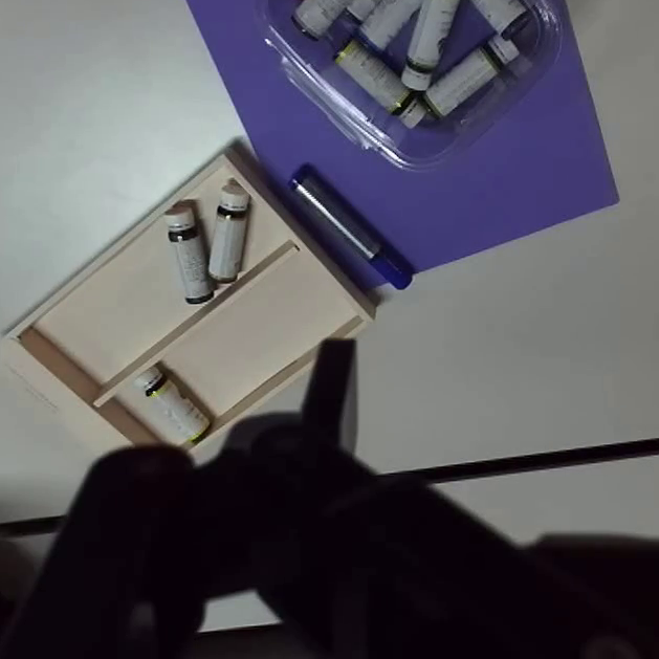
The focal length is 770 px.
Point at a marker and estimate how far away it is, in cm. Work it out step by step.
Pixel: (309, 185)
Edge pixels: (295, 172), (408, 285)
Size in pixels = sqrt((408 - 295)^2 + (285 - 172)^2) = 160 px
Physical size: about 12.9 cm
Distance from the camera = focal length * physical size / size in pixels = 770 * 12.9 / 160 = 62.1 cm
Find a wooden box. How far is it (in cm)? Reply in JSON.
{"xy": [113, 325], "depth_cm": 66.5}
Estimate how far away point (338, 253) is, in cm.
63.9
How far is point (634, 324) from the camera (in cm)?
66.9
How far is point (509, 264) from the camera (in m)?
0.646
